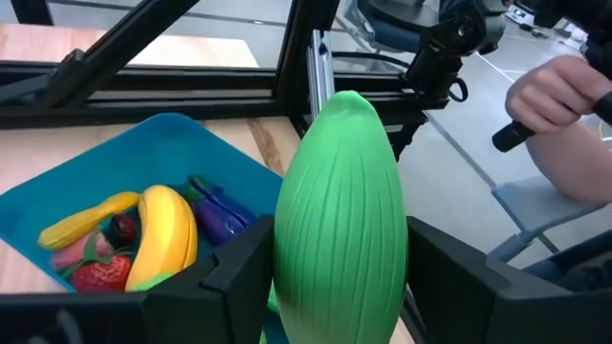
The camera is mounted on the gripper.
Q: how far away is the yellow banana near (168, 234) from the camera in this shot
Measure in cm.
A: Roughly 20.1 cm.
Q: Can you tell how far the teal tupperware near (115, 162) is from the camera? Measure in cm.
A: About 22.1 cm from the camera.
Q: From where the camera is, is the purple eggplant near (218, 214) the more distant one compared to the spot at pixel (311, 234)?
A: yes
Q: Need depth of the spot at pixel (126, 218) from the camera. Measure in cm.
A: Somewhere near 21.6 cm.
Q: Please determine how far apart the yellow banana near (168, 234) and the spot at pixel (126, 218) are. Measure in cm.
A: Best guess: 4.0 cm.
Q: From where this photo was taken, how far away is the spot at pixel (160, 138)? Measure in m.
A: The camera is 0.246 m from the spot at pixel (160, 138).
